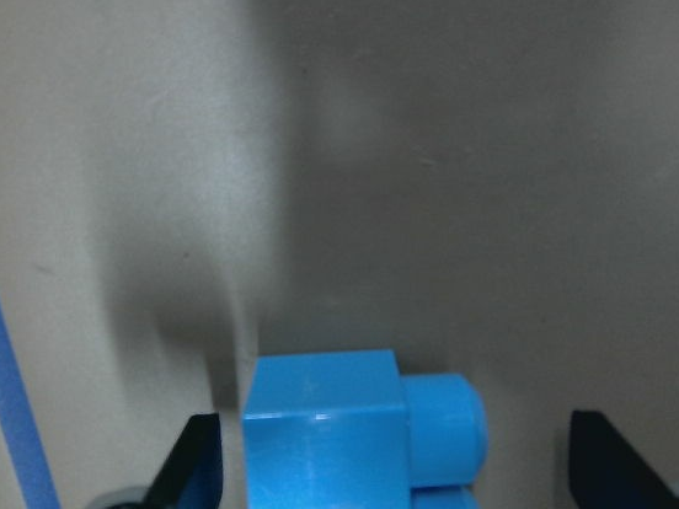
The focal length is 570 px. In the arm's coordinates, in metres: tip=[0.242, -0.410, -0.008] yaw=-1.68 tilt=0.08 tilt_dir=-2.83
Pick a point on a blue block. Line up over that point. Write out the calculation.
Blue block: pixel (343, 432)
Spot straight below the gripper: (398, 420)
Offset right in the picture ≈ -0.015 m
Offset up in the picture ≈ 0.015 m, after correcting for the viewing angle (in raw pixels, the point is below the landing spot)
Picture right, in the arm's axes = (cos(yaw), sin(yaw)) = (cos(-1.68), sin(-1.68)) = (-0.109, -0.994)
Picture up, in the arm's axes = (-sin(yaw), cos(yaw)) = (0.994, -0.109)
Move = offset right × picture right + offset up × picture up = -0.015 × (-0.109, -0.994) + 0.015 × (0.994, -0.109) = (0.017, 0.013) m
Target = tip + move = (0.242, -0.410) + (0.017, 0.013) = (0.259, -0.397) m
Distance to move = √(0.017² + 0.013²) = 0.021 m
Already lined up (within 0.02 m)? 0.021 ≥ 0.02, so no
